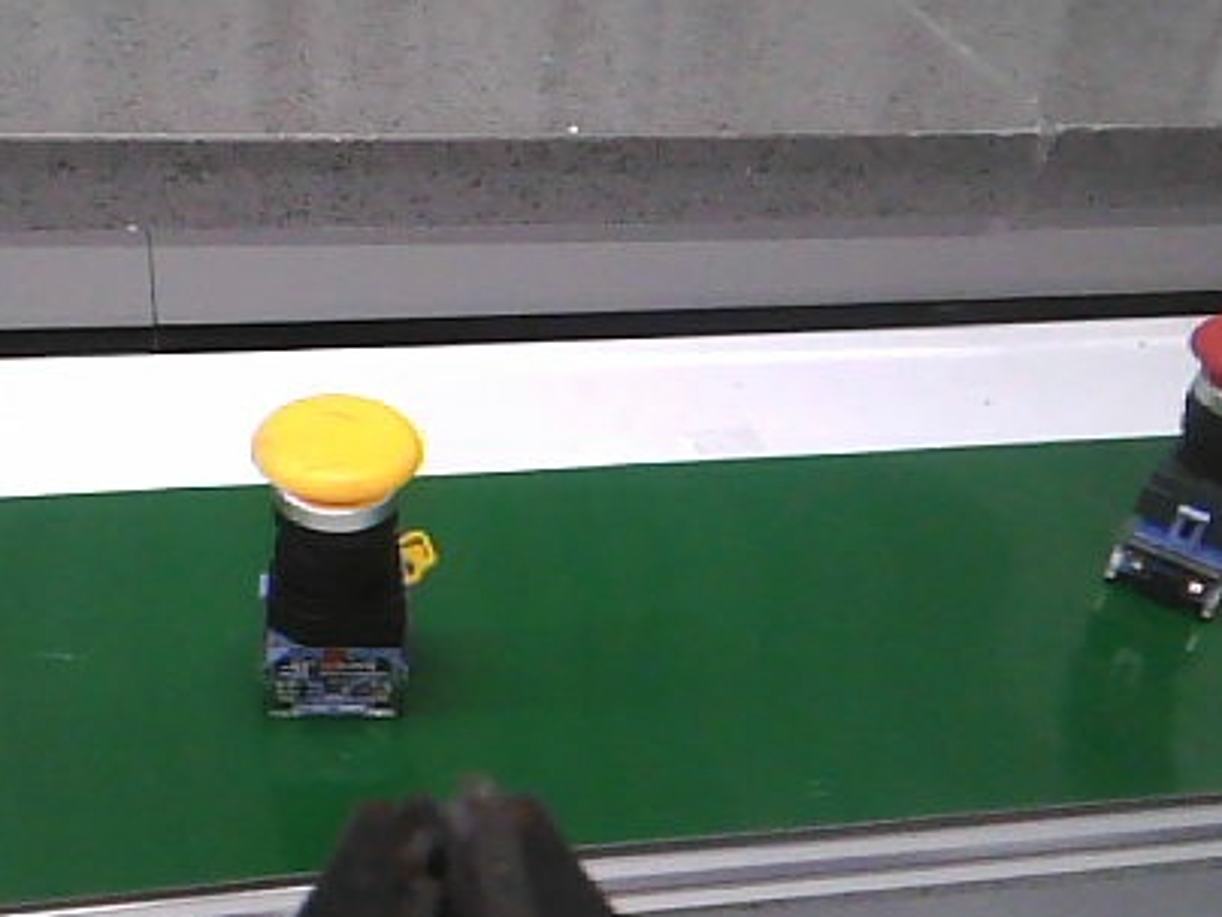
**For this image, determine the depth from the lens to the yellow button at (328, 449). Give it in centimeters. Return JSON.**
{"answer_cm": 32.8}

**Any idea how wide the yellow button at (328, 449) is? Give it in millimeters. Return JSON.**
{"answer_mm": 38}

